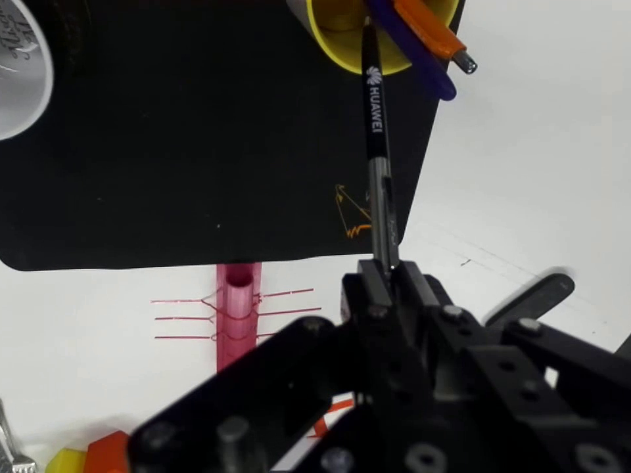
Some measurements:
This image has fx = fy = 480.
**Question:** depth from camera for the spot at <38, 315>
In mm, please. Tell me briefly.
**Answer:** The spot at <38, 315> lies at roughly 467 millimeters from the camera.

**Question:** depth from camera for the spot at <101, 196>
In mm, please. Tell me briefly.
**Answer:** The spot at <101, 196> lies at roughly 400 millimeters from the camera.

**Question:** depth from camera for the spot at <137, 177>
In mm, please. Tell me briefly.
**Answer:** The spot at <137, 177> lies at roughly 396 millimeters from the camera.

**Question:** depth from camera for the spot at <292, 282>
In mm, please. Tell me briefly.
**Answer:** The spot at <292, 282> lies at roughly 514 millimeters from the camera.

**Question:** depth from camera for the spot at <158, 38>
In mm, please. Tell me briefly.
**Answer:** The spot at <158, 38> lies at roughly 335 millimeters from the camera.

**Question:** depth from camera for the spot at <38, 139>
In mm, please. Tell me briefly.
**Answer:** The spot at <38, 139> lies at roughly 361 millimeters from the camera.

